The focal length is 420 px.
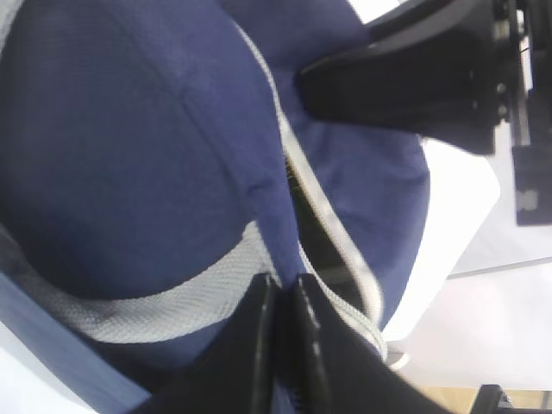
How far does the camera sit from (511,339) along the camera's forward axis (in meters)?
1.043

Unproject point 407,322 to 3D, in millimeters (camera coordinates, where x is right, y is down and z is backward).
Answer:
(157, 155, -511)

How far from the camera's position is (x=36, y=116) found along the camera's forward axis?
0.137 metres

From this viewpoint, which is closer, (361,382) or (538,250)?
(361,382)

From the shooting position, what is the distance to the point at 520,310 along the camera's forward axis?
976mm

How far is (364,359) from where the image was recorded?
76 millimetres

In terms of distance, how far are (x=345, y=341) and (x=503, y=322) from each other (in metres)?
1.117

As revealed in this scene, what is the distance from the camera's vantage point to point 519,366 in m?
1.090

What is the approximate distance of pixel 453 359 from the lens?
3.969ft

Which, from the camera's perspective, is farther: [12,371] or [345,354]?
[12,371]

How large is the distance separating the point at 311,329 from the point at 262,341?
1.1cm

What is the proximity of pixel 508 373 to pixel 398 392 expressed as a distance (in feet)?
4.245

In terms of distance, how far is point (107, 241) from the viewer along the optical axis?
0.138 meters

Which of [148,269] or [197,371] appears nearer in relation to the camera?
[197,371]

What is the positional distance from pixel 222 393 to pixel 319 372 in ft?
0.061

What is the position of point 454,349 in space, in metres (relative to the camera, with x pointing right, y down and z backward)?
(0.491, 0.433, -1.181)

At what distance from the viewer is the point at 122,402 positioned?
5.40 inches

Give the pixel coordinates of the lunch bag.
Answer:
(130,154)
